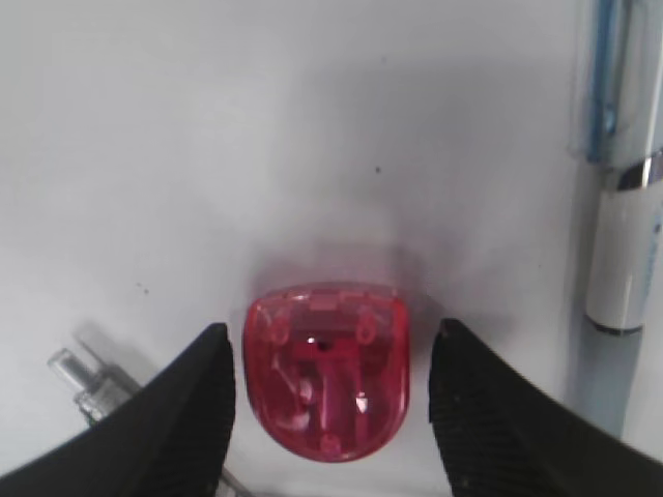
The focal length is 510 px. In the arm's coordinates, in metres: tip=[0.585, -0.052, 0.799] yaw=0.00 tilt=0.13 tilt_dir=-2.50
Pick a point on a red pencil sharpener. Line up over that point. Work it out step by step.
Red pencil sharpener: pixel (327, 381)
Where the gripper would land: (328, 335)
Offset right in the image ≈ 0.001 m
Offset up in the image ≈ -0.002 m
Image right, in the arm's axes = (cos(yaw), sin(yaw)) = (cos(0.00), sin(0.00)) = (1.000, 0.000)
Image up, in the arm's axes = (-sin(yaw), cos(yaw)) = (0.000, 1.000)
Move = offset right × image right + offset up × image up = 0.001 × (1.000, 0.000) + (-0.002) × (0.000, 1.000) = (0.001, -0.002) m
Target = tip + move = (0.585, -0.052) + (0.001, -0.002) = (0.586, -0.054) m
Length of the move = √(0.001² + (-0.002)²) = 0.002 m
Lined up already (within 0.02 m)? 0.002 < 0.02, so yes
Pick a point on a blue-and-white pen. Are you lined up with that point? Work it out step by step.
Blue-and-white pen: pixel (616, 206)
Where the gripper would land: (328, 335)
Offset right in the image ≈ 0.056 m
Offset up in the image ≈ 0.037 m
Image right, in the arm's axes = (cos(yaw), sin(yaw)) = (cos(0.00), sin(0.00)) = (1.000, 0.000)
Image up, in the arm's axes = (-sin(yaw), cos(yaw)) = (0.000, 1.000)
Move = offset right × image right + offset up × image up = 0.056 × (1.000, 0.000) + 0.037 × (0.000, 1.000) = (0.056, 0.037) m
Target = tip + move = (0.585, -0.052) + (0.056, 0.037) = (0.641, -0.015) m
Length of the move = √(0.056² + 0.037²) = 0.067 m
Lined up (within 0.02 m)? 0.067 ≥ 0.02, so no
